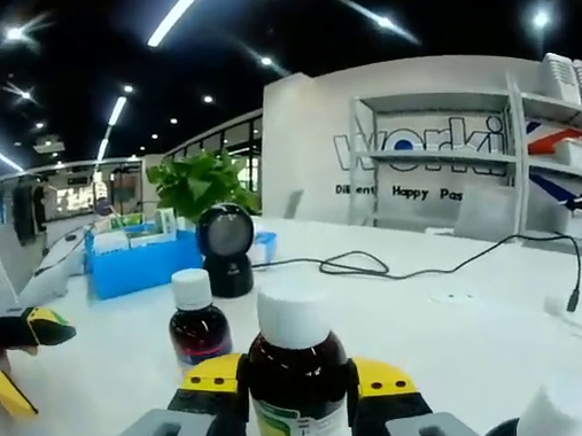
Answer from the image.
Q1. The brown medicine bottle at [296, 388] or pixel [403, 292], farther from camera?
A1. pixel [403, 292]

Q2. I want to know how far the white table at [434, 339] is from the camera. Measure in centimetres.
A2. roughly 21 cm

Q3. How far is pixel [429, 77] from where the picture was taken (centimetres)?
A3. roughly 202 cm

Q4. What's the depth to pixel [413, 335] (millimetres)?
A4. roughly 220 mm

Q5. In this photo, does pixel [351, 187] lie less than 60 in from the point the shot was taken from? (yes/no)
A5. no

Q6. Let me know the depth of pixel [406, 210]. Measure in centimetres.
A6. roughly 238 cm

